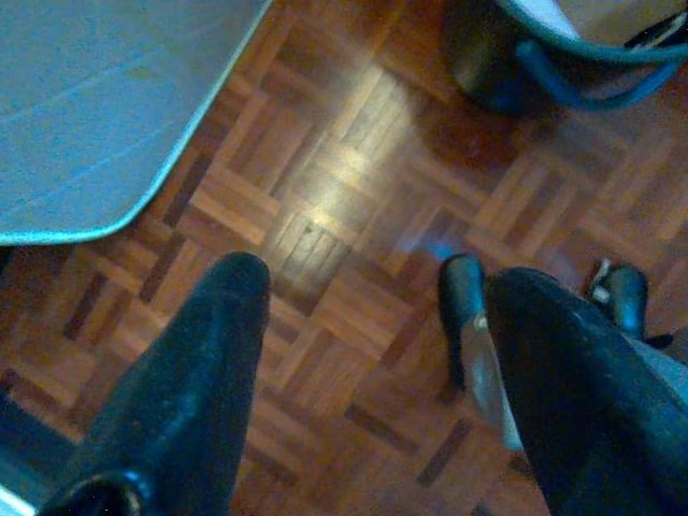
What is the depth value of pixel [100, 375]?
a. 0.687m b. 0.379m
a
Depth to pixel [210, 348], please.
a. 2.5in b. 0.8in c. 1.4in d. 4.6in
a
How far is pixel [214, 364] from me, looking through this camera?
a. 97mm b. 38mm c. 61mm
c
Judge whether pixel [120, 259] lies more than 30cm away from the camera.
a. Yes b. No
a
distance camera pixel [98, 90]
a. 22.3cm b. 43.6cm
b
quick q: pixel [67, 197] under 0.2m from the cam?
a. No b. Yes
a
